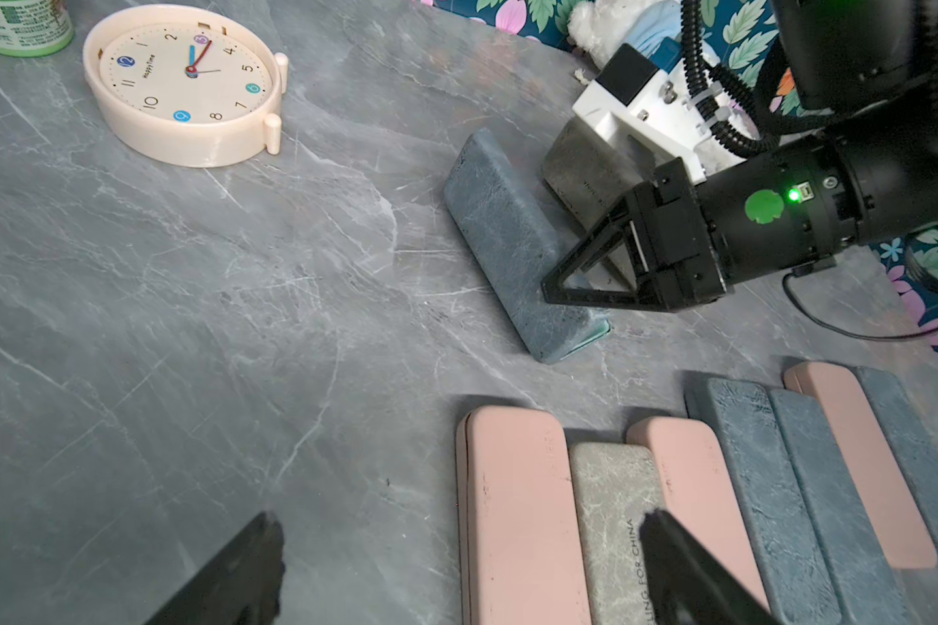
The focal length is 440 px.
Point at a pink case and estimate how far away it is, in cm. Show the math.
Pixel: (524, 588)
Opposite edges: (460, 544), (578, 538)
Size in the image = sqrt((578 - 460)**2 + (544 - 538)**2) = 118 px
Physical size ~ 7.0 cm
Depth = focal length * physical size / size in the image = 440 * 7.0 / 118 = 26.1 cm
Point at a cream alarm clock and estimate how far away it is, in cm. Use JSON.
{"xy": [189, 81], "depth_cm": 32.3}
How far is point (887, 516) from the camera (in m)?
0.367
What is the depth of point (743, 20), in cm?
60.8
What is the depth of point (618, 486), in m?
0.283
